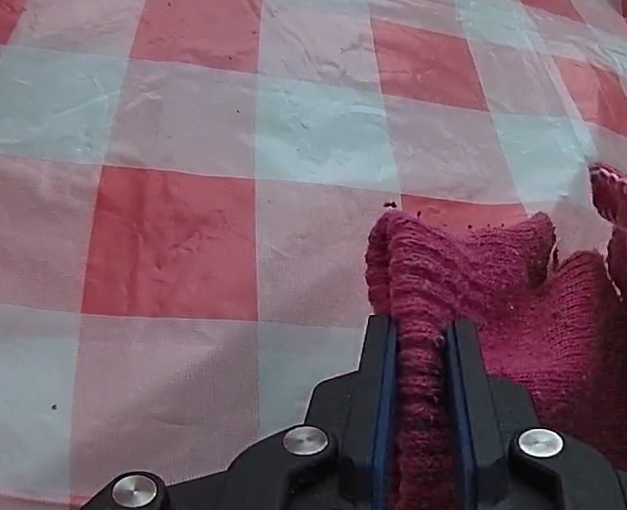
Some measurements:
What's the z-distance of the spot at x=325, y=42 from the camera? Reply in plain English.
252 mm or so.
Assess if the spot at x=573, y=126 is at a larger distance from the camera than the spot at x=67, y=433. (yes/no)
yes
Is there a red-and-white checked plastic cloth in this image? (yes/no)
yes
